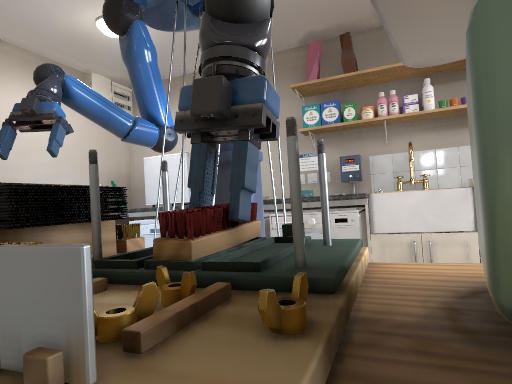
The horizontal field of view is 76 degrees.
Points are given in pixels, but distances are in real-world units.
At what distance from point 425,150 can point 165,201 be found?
8.478ft

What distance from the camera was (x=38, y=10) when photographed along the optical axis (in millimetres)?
2190

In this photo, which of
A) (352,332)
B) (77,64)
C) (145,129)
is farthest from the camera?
(77,64)

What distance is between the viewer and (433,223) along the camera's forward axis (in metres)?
2.020

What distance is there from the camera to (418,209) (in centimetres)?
205.1

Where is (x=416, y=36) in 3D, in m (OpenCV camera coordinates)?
(0.127, -0.123, 0.261)

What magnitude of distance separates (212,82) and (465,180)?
2663mm

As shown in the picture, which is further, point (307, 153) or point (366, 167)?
point (307, 153)

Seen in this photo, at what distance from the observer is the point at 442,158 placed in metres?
2.490

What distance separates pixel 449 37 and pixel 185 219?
0.841 ft

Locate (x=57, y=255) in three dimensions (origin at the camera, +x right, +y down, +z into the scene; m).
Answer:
(-0.067, 0.021, 0.111)

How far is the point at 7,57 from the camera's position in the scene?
2.550 meters

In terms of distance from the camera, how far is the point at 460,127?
8.042 ft

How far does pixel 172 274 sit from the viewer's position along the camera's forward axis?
0.233 m

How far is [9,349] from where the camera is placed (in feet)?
0.394

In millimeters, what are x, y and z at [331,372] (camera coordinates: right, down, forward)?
(32, 77, 140)

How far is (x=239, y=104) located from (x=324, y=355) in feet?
0.763

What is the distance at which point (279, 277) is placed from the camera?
7.99 inches

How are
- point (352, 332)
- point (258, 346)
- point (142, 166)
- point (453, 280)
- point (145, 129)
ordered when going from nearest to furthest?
point (258, 346), point (352, 332), point (453, 280), point (145, 129), point (142, 166)

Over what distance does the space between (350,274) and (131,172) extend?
3721mm

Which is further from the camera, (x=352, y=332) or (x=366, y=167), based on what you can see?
(x=366, y=167)

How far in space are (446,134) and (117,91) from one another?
3.103 meters

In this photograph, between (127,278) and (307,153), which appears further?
(307,153)
